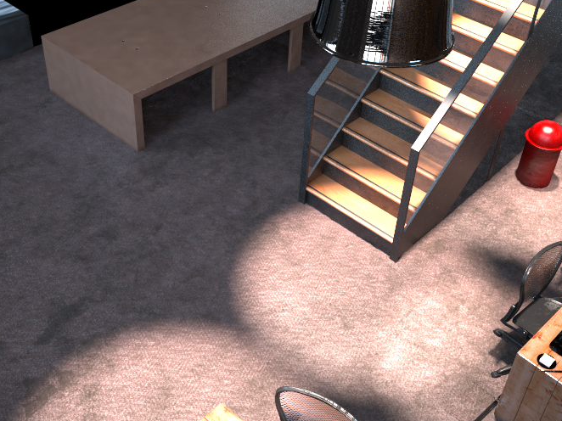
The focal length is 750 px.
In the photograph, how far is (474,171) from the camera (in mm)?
8071

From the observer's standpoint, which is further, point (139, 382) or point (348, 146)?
point (348, 146)

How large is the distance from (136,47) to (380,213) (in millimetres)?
3310

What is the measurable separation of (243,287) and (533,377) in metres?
2.51

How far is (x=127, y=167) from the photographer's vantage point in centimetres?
781

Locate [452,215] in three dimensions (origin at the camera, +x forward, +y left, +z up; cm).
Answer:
(750, -170, -4)

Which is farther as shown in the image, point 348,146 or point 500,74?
point 348,146

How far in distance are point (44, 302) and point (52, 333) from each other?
354mm

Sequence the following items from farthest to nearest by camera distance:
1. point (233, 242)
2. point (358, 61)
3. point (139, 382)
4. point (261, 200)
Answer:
point (261, 200) > point (233, 242) > point (139, 382) > point (358, 61)

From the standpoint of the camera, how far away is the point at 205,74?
30.4 ft

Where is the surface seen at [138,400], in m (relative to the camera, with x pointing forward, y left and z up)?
(5.73, 1.07, -1.42)

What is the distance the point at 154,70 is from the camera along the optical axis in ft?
25.9

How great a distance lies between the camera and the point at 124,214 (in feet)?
23.8

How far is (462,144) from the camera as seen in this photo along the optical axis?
6841mm

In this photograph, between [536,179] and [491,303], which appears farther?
[536,179]

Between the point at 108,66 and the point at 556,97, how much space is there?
5404 mm

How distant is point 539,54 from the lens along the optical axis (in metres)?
7.21

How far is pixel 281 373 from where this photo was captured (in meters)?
5.98

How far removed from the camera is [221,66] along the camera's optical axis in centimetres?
835

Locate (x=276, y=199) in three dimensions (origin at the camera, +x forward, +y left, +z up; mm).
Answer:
(7554, 48, 116)

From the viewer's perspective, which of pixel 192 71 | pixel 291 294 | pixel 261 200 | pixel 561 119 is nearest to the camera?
pixel 291 294

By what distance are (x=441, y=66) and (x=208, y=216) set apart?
267cm

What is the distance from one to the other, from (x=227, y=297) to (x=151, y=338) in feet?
2.46
